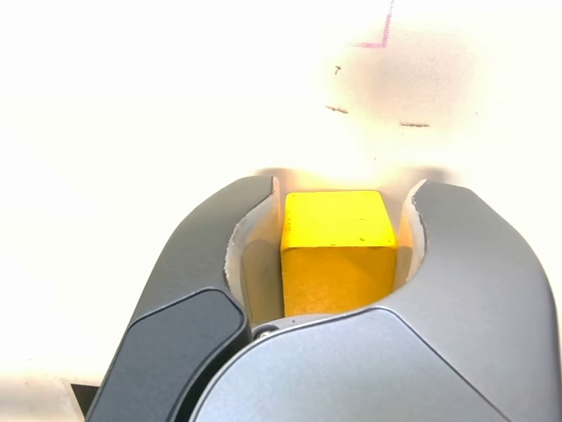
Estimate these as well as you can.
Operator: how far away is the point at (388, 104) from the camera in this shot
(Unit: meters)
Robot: 0.130 m
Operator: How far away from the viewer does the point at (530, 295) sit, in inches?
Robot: 2.4 in
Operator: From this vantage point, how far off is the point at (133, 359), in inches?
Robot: 2.5 in
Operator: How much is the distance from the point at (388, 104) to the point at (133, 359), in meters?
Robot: 0.117 m
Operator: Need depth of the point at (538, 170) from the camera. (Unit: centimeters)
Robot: 13.6 cm
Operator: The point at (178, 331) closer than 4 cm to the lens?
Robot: no
